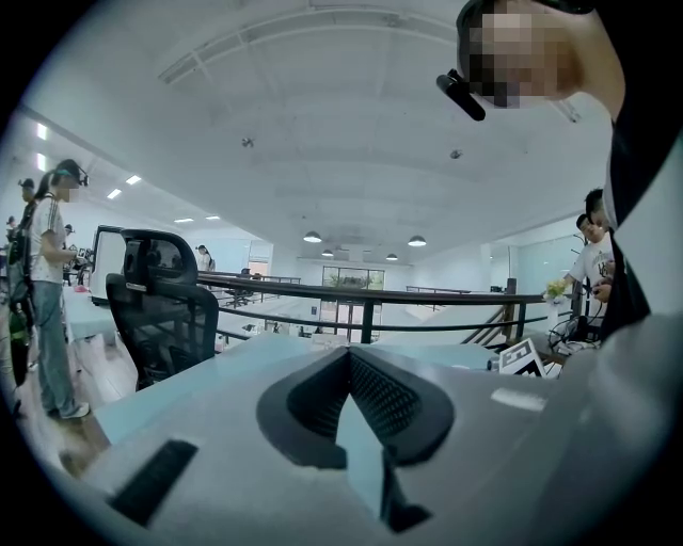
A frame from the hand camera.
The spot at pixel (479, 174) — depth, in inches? 107.0 in.
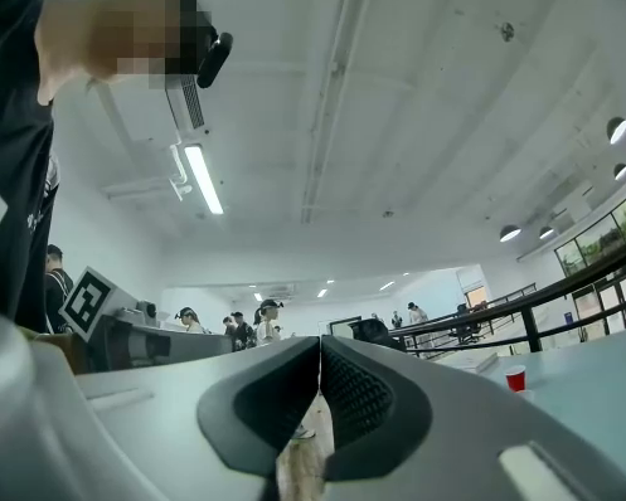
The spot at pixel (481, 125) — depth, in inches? 88.6 in.
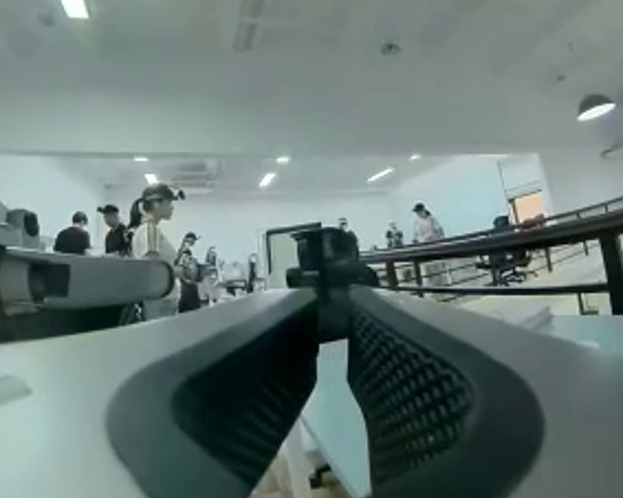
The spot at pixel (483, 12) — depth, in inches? 121.1 in.
